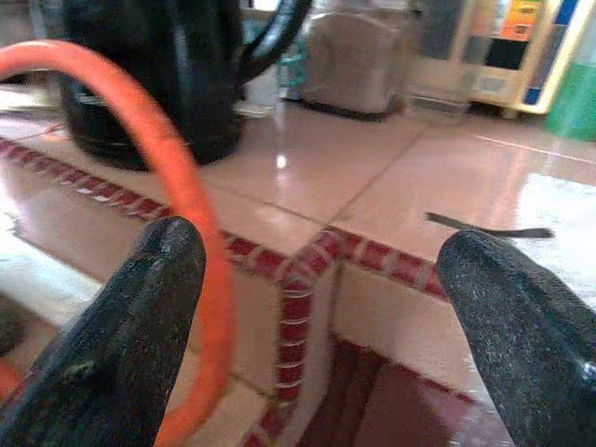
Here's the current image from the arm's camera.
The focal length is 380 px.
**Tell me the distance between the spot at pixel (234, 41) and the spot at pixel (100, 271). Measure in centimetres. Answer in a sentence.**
The straight-line distance between the spot at pixel (234, 41) and the spot at pixel (100, 271) is 21.1 cm.

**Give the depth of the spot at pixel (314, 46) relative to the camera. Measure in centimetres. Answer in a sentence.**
The depth of the spot at pixel (314, 46) is 43.3 cm.

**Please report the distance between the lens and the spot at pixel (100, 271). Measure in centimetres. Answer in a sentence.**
Measured from the camera, the spot at pixel (100, 271) is 30.5 cm away.

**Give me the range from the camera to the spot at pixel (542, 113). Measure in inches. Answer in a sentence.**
The distance from the camera to the spot at pixel (542, 113) is 18.4 in.

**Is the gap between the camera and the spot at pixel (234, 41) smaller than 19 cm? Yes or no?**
no

